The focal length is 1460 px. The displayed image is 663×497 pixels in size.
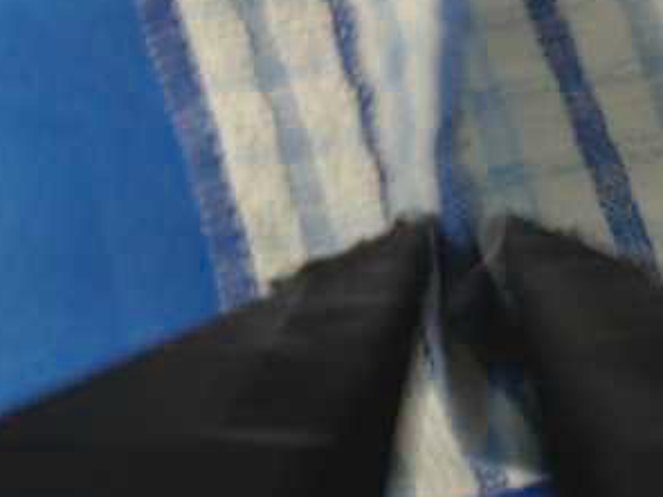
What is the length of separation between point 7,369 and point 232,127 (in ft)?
0.172

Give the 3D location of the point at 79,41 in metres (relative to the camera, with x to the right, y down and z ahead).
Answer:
(-0.041, -0.034, 0.241)

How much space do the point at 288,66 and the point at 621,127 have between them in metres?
0.053

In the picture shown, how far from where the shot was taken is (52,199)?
9.45 inches

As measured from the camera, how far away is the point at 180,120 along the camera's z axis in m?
0.237

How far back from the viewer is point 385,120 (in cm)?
22.5

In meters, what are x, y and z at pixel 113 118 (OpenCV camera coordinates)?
(-0.035, -0.021, 0.239)

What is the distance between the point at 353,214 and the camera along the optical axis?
0.228 m

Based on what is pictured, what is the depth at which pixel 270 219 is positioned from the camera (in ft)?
0.761

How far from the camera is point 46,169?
0.241m

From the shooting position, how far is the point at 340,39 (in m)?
0.231

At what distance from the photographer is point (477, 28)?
22.8cm

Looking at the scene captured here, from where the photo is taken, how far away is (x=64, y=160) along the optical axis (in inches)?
9.46

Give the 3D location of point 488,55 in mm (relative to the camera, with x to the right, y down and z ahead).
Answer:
(25, -30, 227)
